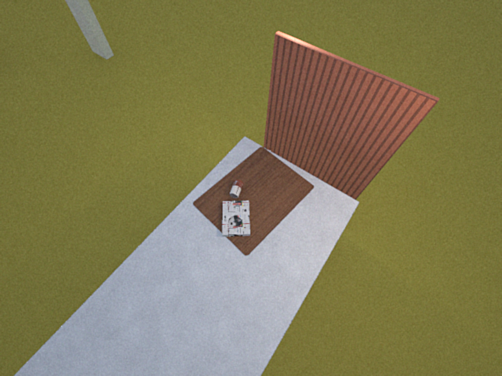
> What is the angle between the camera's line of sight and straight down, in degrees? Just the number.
30
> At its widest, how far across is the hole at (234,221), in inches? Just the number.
1.8
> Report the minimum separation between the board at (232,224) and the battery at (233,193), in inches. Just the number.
0.7
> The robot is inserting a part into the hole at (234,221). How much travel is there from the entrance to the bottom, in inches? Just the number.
0.6
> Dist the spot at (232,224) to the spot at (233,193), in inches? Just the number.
4.4
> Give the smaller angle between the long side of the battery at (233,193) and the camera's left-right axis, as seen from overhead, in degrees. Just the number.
72
